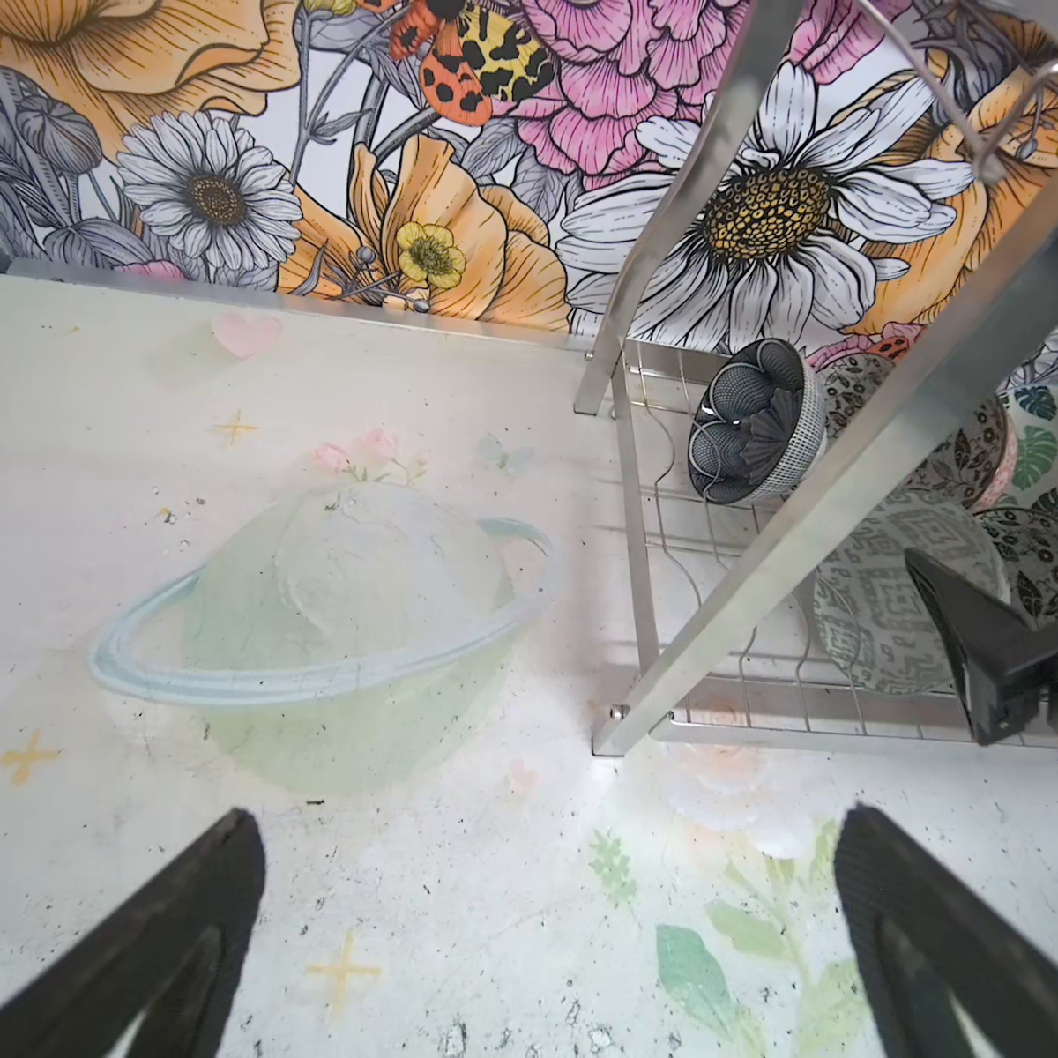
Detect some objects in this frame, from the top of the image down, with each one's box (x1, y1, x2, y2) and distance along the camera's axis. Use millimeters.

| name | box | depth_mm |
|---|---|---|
| black patterned bowl | [686, 339, 825, 504] | 450 |
| gray patterned plate | [817, 353, 1009, 509] | 465 |

